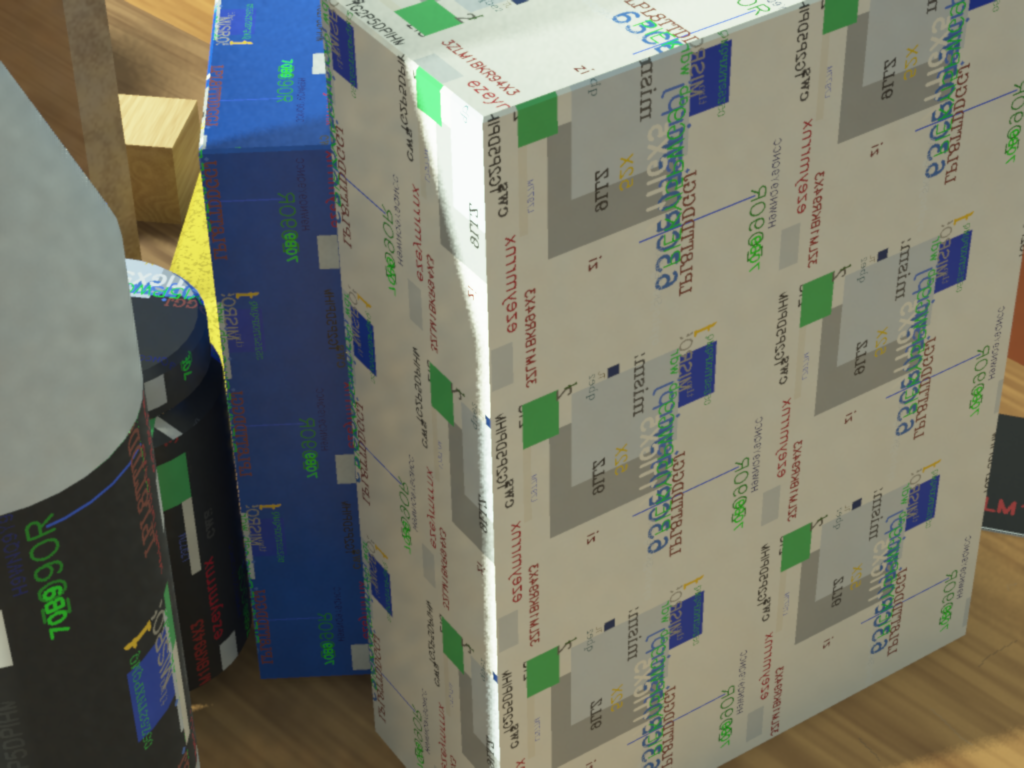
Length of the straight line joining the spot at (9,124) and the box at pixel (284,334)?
0.129 m.
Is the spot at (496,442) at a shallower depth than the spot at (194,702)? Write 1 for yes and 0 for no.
1
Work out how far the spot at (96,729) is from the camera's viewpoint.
0.489 m.
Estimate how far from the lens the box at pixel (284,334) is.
0.540 m.
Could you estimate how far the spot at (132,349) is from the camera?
0.461 m.
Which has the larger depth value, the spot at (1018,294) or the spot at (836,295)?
The spot at (1018,294).
